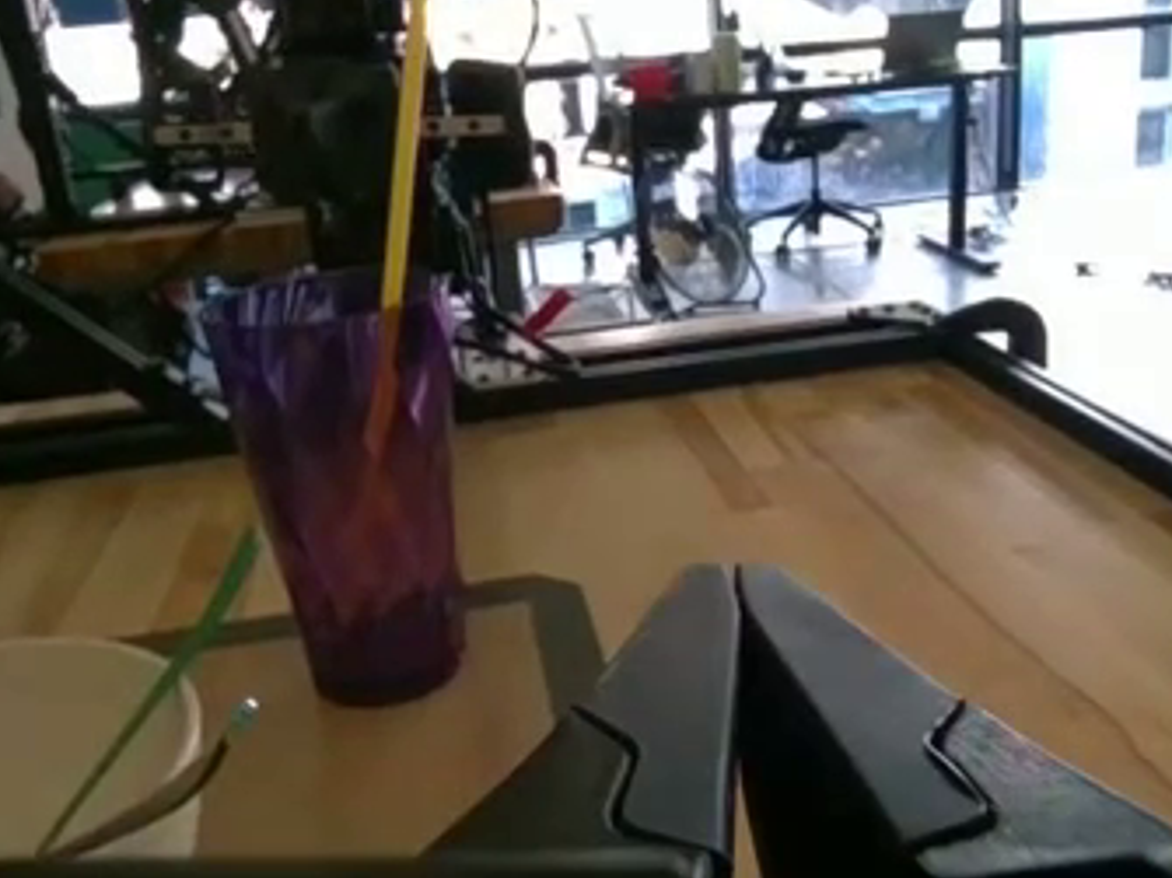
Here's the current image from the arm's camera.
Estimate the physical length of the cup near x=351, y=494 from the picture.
16.9 centimeters
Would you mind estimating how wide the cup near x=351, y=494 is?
6.9 centimeters
